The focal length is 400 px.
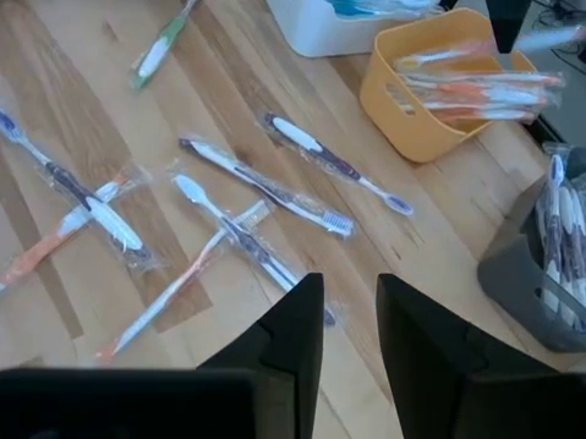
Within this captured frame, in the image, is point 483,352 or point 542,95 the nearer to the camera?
point 483,352

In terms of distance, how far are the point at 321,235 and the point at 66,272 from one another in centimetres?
21.2

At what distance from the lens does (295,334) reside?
70 mm

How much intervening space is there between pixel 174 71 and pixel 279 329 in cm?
41.0

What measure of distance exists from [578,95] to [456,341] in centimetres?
274.0

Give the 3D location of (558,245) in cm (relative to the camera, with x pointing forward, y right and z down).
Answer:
(39.8, 27.7, 2.7)

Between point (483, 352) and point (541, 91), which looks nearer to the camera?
point (483, 352)

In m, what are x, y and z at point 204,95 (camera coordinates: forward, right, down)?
(0.418, -0.091, -0.128)

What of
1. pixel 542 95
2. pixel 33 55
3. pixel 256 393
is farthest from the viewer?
pixel 542 95

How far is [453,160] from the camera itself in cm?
47.2

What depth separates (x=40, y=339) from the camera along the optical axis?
286mm

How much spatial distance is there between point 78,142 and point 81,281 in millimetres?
129

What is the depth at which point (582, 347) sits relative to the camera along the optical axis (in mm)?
352

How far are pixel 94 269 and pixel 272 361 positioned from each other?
0.296 metres

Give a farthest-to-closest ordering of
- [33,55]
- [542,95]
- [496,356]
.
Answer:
[542,95] → [33,55] → [496,356]

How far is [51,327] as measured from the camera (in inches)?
11.47

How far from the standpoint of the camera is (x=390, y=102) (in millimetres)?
415

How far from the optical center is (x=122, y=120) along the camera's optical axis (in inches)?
14.99

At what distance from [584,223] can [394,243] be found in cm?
21.7

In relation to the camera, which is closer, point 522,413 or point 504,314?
point 522,413

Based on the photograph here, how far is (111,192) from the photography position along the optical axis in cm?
34.4

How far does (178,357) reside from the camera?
0.302 metres

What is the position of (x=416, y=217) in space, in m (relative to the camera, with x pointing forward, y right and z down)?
(0.419, 0.133, -0.003)
